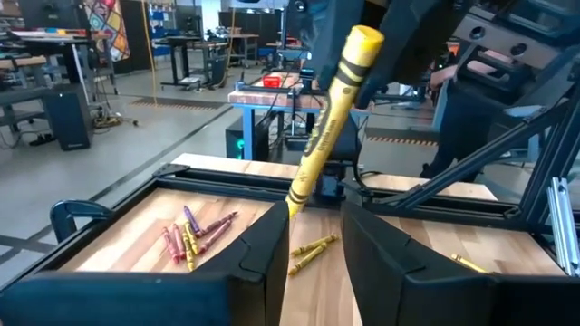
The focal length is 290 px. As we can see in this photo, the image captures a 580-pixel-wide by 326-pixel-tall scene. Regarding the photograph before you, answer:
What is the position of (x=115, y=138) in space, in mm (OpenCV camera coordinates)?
(-2008, -313, 3324)

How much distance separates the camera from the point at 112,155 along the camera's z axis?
2.880 meters

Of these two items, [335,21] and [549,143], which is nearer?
[335,21]

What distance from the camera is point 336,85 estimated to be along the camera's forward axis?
9.0cm

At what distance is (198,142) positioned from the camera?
3265mm

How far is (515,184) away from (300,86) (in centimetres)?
219.2

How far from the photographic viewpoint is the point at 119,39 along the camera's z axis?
16.880 ft

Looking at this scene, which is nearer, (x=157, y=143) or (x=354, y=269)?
(x=354, y=269)

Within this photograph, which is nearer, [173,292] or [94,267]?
[173,292]

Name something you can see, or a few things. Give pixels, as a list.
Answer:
- yellow crayon (325, 128)

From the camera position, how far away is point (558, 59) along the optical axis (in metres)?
0.131

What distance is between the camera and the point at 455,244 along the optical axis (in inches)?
19.26

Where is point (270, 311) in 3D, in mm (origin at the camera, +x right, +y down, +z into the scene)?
(-5, 32, 63)

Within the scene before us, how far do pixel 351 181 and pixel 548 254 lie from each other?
33.9 centimetres

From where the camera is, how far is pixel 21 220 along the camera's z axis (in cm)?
188.6

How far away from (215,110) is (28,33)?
2.230 meters

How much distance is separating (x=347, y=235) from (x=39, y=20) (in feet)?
14.898

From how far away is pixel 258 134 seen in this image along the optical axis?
1899 mm
